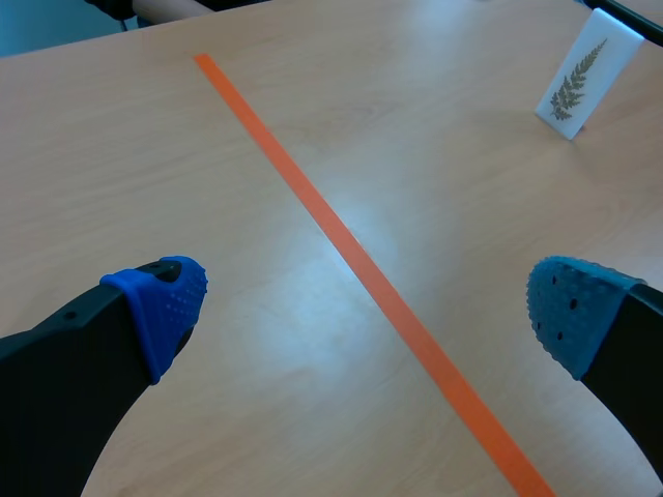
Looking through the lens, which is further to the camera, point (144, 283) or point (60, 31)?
point (60, 31)

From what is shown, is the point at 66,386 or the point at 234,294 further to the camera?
the point at 234,294

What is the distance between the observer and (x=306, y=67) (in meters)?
0.474

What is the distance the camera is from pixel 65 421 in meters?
0.069

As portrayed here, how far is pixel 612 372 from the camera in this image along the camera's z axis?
0.086 m

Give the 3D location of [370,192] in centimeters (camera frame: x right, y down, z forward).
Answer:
(3.2, -5.9, 37.3)

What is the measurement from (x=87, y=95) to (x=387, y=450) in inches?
17.76

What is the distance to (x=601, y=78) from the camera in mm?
381

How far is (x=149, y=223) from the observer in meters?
0.342

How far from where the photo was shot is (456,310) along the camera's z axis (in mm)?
312

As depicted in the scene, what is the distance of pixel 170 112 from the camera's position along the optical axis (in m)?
0.420

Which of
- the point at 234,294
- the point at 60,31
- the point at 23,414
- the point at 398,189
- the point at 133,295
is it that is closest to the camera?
the point at 23,414

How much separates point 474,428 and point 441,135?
28.5 centimetres

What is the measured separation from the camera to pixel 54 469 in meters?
0.067

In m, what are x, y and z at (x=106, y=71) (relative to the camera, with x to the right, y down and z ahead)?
(-0.256, -0.207, 0.451)

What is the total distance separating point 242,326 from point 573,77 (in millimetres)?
396

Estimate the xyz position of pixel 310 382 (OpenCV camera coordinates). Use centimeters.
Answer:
(-1.7, 8.6, 27.7)

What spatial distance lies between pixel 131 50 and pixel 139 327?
50.7cm

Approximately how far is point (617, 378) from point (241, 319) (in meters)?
0.250

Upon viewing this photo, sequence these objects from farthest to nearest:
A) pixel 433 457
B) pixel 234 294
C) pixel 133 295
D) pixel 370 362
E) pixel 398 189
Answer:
pixel 398 189
pixel 234 294
pixel 370 362
pixel 433 457
pixel 133 295

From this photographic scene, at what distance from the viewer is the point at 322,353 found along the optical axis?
28.8cm

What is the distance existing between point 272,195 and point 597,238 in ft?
0.950

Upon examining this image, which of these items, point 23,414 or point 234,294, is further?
point 234,294
